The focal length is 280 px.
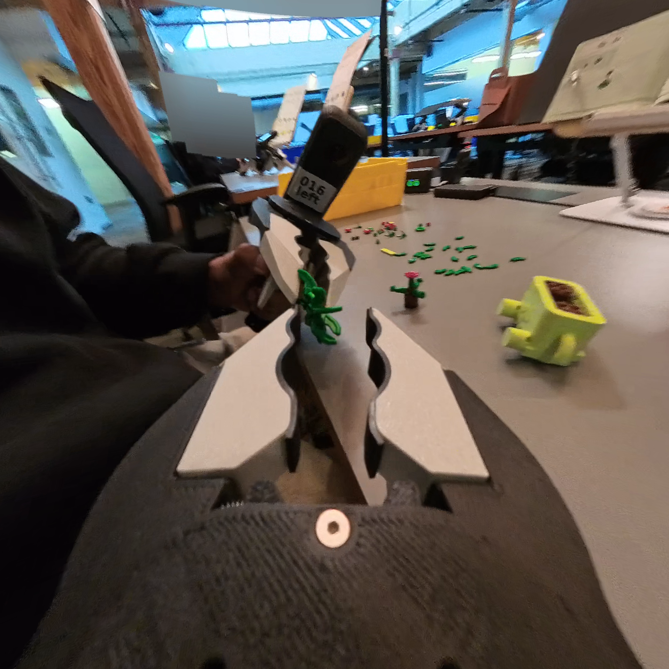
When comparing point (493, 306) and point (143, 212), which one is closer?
point (493, 306)

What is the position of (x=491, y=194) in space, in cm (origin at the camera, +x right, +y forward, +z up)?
(38.1, 68.3, 34.1)

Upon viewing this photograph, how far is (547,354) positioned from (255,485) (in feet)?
0.756

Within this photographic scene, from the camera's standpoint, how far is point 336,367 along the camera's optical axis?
9.61 inches

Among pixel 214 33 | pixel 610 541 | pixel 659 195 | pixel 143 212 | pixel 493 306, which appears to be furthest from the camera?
pixel 214 33

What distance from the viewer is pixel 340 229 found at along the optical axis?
0.607 meters

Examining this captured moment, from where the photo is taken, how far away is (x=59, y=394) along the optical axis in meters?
0.158

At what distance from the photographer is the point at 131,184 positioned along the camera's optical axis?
102.0 centimetres

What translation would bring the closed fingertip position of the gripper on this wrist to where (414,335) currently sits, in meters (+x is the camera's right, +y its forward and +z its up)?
(0.076, 0.115, -0.015)

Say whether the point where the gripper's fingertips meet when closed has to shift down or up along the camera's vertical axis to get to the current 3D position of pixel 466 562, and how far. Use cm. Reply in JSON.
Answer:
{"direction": "down", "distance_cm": 5.2}

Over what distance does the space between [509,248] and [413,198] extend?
445mm

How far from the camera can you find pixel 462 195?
691mm

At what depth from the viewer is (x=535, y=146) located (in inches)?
68.35

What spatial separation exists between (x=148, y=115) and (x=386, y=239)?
6.482 meters

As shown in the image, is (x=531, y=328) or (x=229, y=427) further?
(x=531, y=328)

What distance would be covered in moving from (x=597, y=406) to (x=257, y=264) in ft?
0.863

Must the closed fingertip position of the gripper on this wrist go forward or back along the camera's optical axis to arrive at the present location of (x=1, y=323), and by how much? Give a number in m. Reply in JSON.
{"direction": "forward", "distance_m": 0.031}

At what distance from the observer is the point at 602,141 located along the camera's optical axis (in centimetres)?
146.3

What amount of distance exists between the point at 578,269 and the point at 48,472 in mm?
483

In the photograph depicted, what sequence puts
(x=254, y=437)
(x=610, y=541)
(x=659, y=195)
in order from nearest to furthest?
1. (x=254, y=437)
2. (x=610, y=541)
3. (x=659, y=195)

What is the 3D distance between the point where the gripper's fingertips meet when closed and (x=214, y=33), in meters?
7.404

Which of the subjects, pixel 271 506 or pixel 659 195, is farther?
pixel 659 195

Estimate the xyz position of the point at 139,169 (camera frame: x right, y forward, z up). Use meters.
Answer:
(-0.839, 1.210, 0.710)

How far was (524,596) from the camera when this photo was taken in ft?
0.139

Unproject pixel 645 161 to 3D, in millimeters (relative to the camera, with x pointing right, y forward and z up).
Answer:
(1691, 1526, 939)

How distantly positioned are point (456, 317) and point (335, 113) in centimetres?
20.6

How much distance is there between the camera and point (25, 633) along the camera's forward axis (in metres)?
0.107
